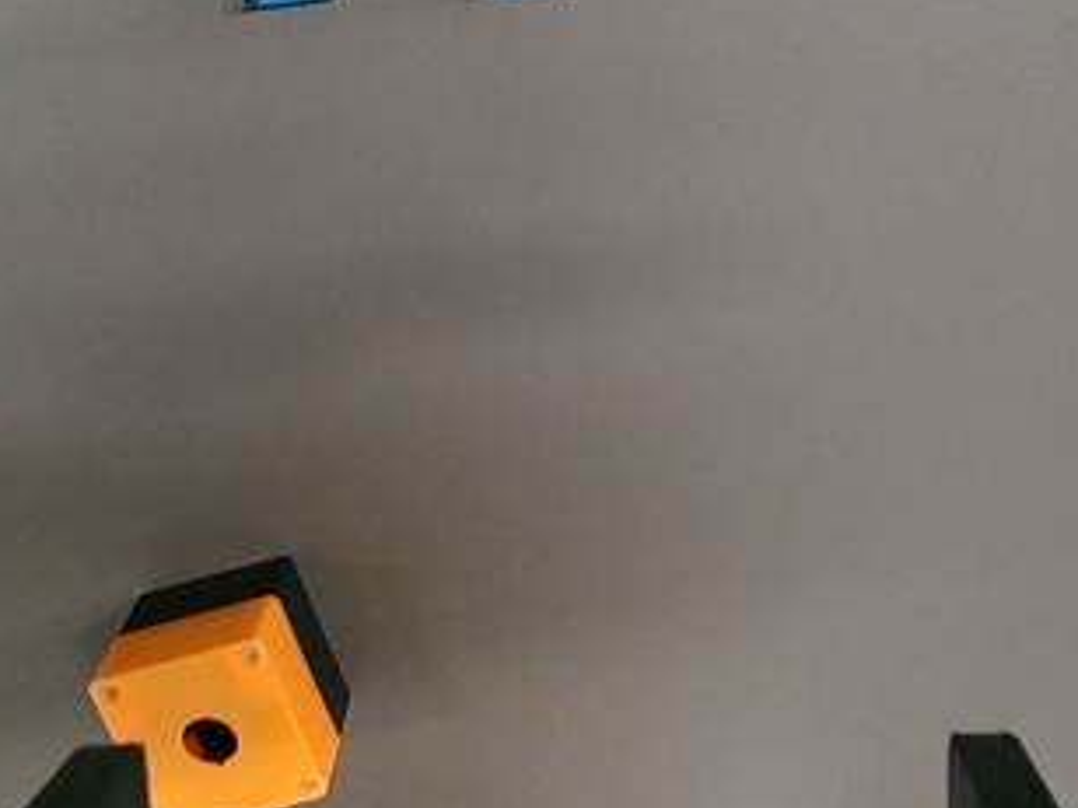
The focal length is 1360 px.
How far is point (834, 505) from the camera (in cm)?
58.4
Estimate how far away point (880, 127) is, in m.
0.530
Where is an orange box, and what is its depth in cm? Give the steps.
Position in the image: (218, 680)
Edges: (109, 731), (338, 665)
Span in pixels = sqrt((338 - 109)^2 + (731 - 665)^2) = 238 px
True span: about 9.4 cm
Depth = focal length * true span / span in pixels = 1360 * 9.4 / 238 = 53.7 cm
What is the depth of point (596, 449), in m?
0.571
